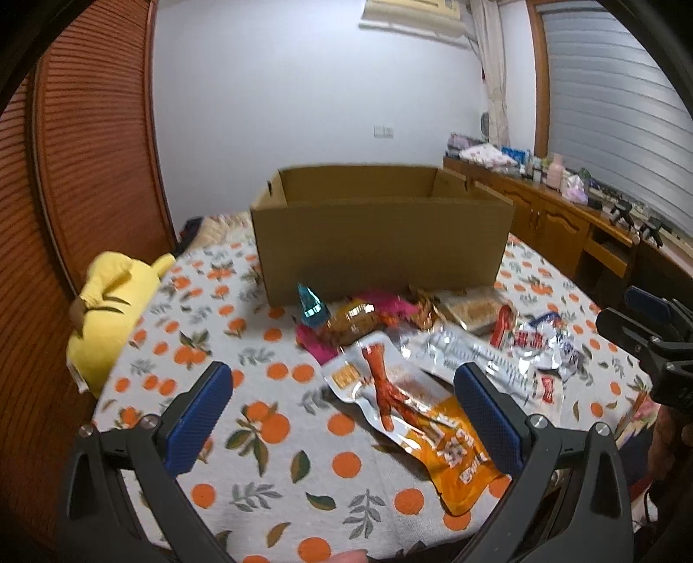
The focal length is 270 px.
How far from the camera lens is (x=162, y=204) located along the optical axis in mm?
990

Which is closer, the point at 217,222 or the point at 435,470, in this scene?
the point at 435,470

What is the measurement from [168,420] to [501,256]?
36.9 cm

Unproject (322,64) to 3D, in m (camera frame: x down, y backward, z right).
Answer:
(-1.696, -1.492, -0.176)

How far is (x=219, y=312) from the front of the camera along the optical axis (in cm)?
29.9

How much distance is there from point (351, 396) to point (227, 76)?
2239 mm

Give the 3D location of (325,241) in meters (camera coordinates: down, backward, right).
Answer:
(-0.047, -0.264, -0.019)

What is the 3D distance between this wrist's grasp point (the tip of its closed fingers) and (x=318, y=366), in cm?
11.4

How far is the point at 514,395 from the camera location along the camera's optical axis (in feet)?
0.585

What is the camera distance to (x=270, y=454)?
16.3 cm

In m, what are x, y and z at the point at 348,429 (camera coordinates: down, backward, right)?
(0.108, -0.183, 0.002)

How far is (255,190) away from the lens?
1.981m

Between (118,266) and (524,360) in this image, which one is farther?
(118,266)

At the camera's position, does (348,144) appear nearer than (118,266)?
No

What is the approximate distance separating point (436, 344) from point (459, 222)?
0.447 ft

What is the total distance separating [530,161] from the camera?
56.64 inches

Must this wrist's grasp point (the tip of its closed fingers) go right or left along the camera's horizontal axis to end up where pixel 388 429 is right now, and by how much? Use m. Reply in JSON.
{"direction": "right", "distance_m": 0.032}

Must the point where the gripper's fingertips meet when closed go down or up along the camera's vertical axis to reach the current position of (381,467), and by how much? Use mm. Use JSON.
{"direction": "down", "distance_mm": 91}

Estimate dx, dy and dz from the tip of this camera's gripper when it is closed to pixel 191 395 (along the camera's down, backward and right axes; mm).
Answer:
(4, 52, -55)

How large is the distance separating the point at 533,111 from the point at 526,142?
27.6 centimetres

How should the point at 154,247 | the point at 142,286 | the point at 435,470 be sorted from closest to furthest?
1. the point at 435,470
2. the point at 142,286
3. the point at 154,247

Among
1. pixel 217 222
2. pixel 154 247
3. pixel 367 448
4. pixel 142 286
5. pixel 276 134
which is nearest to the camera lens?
pixel 367 448

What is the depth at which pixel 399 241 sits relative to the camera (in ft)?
0.901

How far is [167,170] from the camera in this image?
1.672 meters

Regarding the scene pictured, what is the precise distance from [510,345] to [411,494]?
182 millimetres

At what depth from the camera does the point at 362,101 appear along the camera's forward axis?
1724 millimetres

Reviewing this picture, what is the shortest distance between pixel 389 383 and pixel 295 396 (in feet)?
0.258
